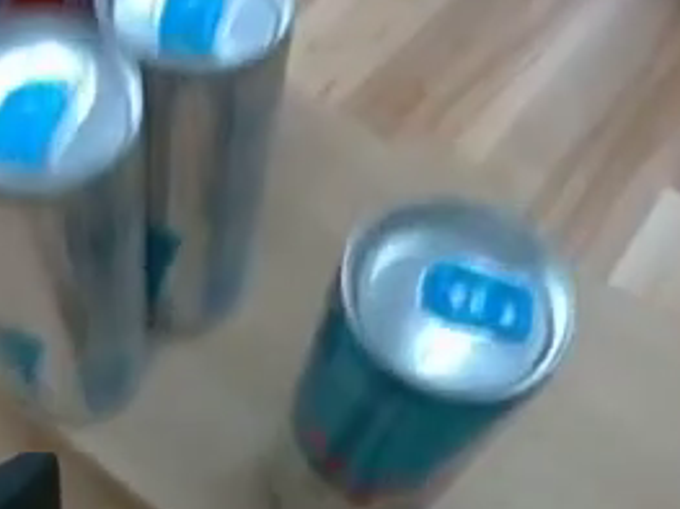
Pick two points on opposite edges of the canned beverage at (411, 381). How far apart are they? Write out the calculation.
Physical size: about 4.6 cm
Edges: (330, 305), (477, 443)
Apparent size = sqrt((477 - 330)^2 + (443 - 305)^2) = 202 px
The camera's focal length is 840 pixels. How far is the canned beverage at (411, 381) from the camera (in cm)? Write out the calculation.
Depth = focal length * physical size / apparent size = 840 * 4.6 / 202 = 19.1 cm
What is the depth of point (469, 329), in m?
0.181
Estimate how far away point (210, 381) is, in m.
0.318
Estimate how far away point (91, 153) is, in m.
0.191
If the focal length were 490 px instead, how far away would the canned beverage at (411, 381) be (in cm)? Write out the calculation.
Depth = focal length * physical size / apparent size = 490 * 4.6 / 202 = 11.2 cm
